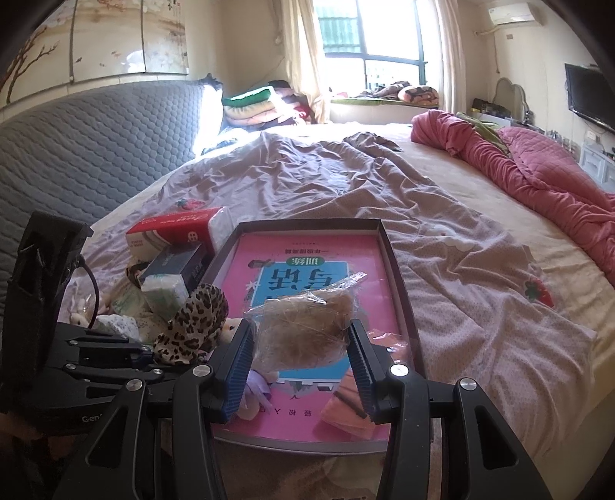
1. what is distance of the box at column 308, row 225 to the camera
0.361 meters
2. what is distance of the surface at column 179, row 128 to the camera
1.077 meters
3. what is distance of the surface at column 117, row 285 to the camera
0.325 meters
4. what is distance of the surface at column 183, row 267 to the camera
0.247 meters
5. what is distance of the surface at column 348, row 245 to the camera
0.341 meters
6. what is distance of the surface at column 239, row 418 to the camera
0.163 meters
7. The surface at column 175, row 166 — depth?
1.062 meters
